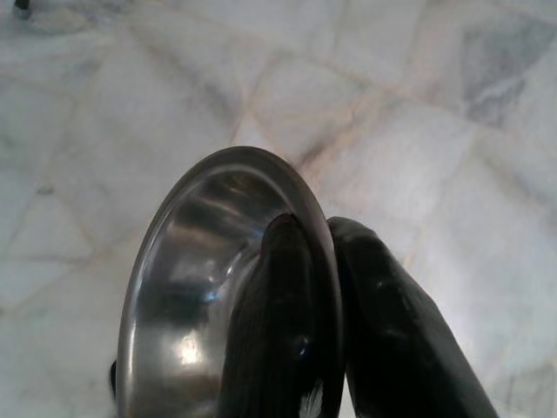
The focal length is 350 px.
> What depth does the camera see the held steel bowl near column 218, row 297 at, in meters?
0.161
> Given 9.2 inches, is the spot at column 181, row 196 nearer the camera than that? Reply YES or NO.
YES
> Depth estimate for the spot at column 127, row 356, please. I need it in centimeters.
15.4
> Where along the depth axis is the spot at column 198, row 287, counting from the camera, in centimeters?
16.2
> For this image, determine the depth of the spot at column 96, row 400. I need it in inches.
24.2
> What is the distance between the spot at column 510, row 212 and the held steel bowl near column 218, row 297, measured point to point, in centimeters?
66.5
